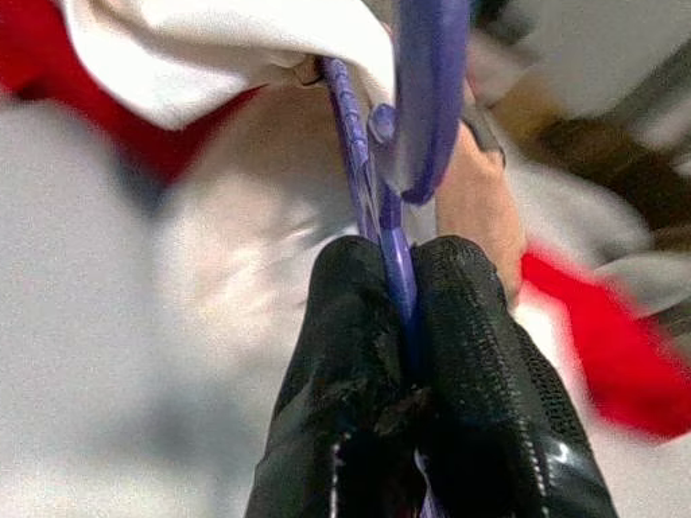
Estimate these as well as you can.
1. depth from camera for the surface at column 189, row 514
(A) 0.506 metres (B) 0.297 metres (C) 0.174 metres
(C) 0.174 metres
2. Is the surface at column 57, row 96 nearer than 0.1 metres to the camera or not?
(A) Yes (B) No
(B) No
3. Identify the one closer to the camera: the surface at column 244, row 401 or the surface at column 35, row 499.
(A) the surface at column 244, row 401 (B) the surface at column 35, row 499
(B) the surface at column 35, row 499
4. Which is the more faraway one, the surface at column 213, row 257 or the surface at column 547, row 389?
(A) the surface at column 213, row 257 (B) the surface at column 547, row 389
(A) the surface at column 213, row 257
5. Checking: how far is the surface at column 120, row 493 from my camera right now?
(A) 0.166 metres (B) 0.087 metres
(A) 0.166 metres
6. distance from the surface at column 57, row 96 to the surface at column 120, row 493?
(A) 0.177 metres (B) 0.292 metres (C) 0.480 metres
(A) 0.177 metres
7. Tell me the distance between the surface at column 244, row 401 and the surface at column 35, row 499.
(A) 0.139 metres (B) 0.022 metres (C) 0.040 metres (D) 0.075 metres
(D) 0.075 metres
